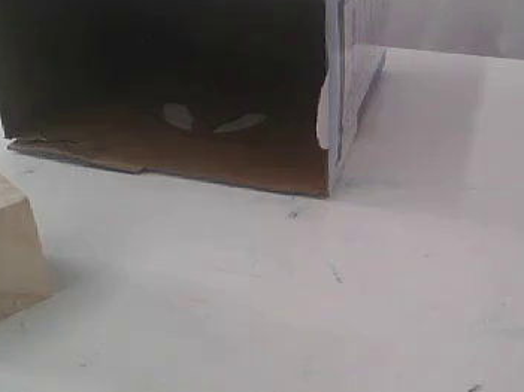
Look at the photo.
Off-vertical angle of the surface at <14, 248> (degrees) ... 1
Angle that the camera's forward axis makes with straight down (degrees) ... 59
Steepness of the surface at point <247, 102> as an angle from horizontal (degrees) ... 2
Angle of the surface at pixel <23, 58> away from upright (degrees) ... 0
